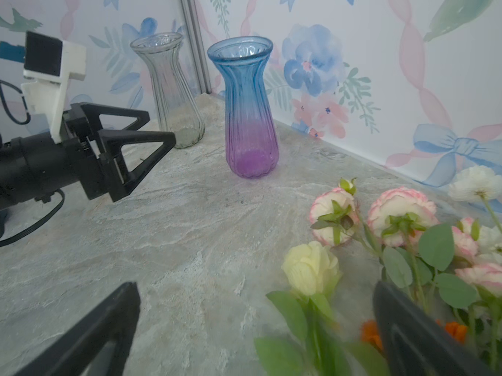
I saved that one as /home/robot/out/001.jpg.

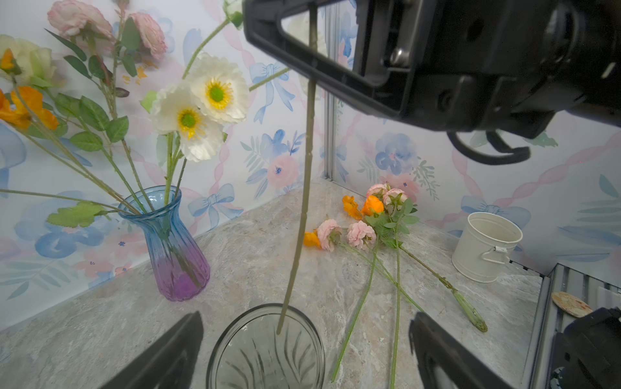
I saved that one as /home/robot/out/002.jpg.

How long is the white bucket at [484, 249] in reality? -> 14.6 centimetres.
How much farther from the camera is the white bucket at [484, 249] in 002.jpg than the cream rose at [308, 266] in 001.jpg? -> 15.6 centimetres.
